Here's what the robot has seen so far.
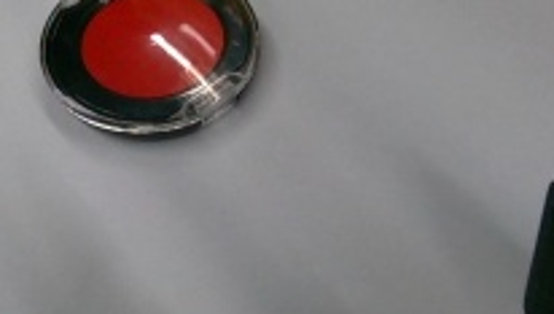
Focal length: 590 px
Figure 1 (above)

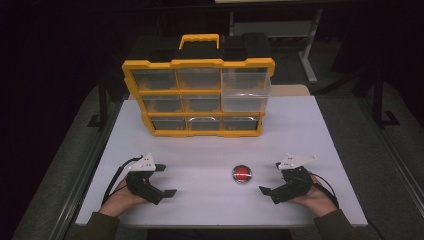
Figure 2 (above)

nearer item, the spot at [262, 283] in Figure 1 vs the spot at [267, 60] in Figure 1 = the spot at [262, 283] in Figure 1
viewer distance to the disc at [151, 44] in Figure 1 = 16.3 cm
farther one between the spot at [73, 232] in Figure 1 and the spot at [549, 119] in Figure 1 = the spot at [549, 119] in Figure 1
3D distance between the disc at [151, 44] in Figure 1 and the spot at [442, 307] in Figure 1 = 10.0 cm
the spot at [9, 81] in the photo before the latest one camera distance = 16.1 cm
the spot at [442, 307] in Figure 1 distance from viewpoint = 13.9 cm
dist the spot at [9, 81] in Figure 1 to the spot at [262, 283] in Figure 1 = 9.3 cm
